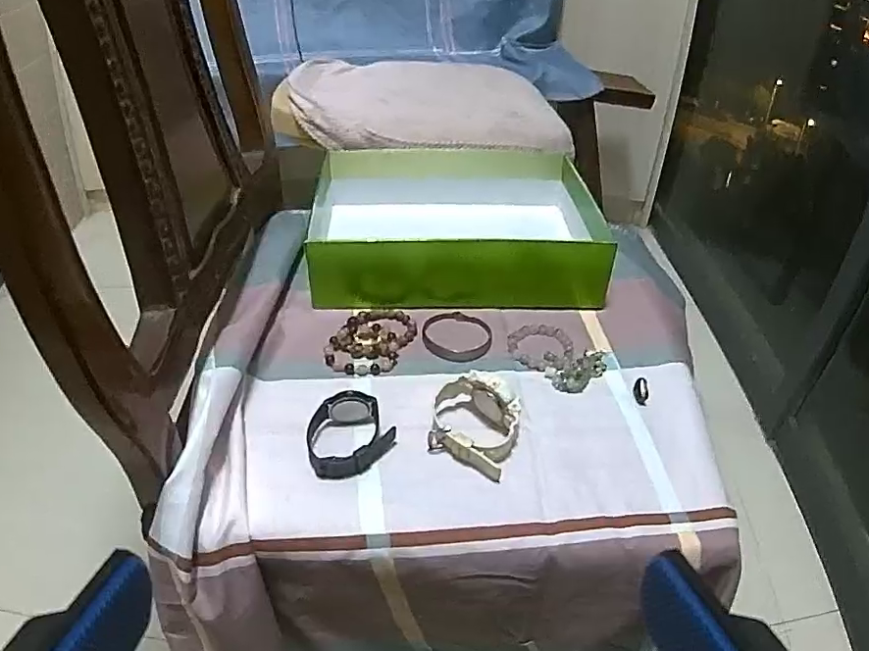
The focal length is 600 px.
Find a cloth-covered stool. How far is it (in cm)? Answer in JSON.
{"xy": [451, 485], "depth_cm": 40.1}
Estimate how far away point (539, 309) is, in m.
0.542
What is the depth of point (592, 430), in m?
0.435
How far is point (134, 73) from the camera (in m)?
0.329
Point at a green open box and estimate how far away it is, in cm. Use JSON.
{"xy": [459, 271], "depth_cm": 51.4}
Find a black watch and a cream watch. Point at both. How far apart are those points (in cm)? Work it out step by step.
Black watch: pixel (345, 435), depth ≈ 43.5 cm
Cream watch: pixel (478, 427), depth ≈ 43.8 cm
Offset across the image ≈ 9.7 cm
Depth offset = 43.8 - 43.5 = 0.3 cm
Distance = sqrt(offset across the image^2 + depth offset^2) = sqrt(9.7^2 + 0.3^2) = 9.7 cm
